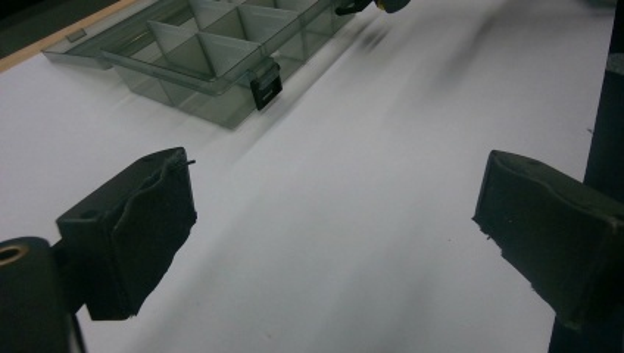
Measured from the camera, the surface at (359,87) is two hundred forty-five millimetres away.
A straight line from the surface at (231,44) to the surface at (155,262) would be one hundred ninety-five millimetres long.
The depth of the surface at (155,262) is seventy-seven millimetres.
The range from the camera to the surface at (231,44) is two hundred thirty-two millimetres.
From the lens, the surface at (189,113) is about two hundred forty-seven millimetres away.
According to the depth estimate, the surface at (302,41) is two hundred fifty-three millimetres from the camera.
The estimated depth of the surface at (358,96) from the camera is two hundred thirty-eight millimetres.
